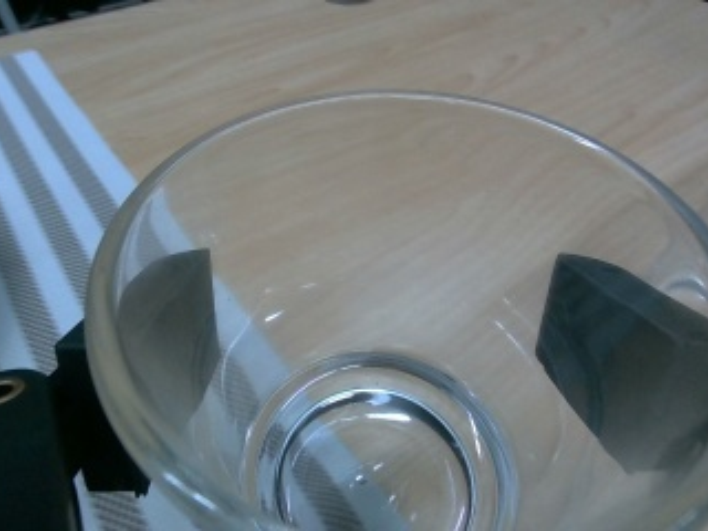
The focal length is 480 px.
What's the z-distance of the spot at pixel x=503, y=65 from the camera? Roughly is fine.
34 cm

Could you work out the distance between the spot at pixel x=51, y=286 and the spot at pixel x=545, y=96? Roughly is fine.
30 cm

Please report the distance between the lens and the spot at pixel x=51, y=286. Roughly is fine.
20 cm

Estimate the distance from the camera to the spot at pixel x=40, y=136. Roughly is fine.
27 cm

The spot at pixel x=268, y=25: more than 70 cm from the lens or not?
no

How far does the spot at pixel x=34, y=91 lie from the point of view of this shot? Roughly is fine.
30 cm

